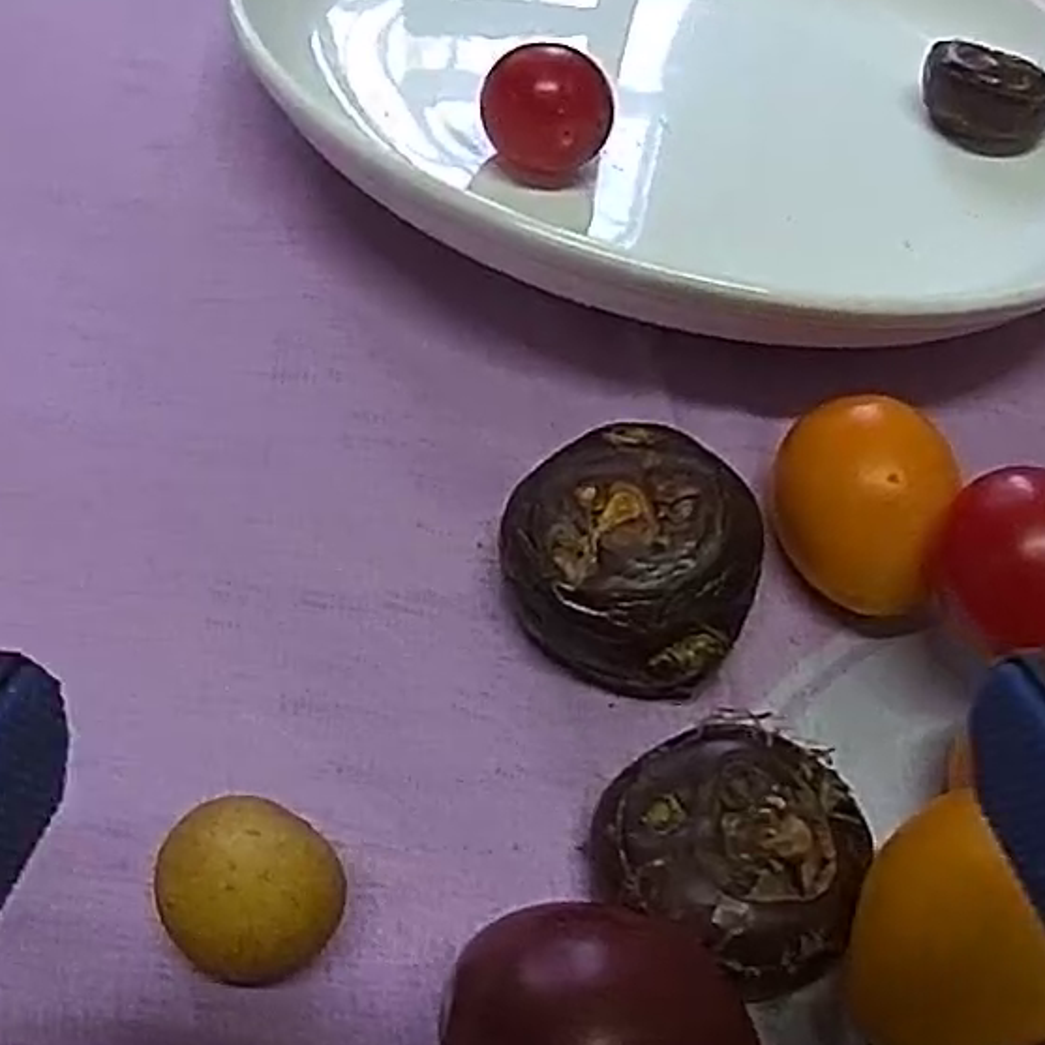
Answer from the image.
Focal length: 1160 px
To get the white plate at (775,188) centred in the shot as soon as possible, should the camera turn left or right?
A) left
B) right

B

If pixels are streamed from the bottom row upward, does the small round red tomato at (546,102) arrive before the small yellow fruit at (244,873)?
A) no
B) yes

A

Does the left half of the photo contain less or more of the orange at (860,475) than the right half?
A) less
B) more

A

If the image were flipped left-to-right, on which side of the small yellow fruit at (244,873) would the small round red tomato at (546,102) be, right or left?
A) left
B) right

A

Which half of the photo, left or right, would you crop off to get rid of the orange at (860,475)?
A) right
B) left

A

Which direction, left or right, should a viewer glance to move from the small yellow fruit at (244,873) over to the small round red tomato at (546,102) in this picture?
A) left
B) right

B

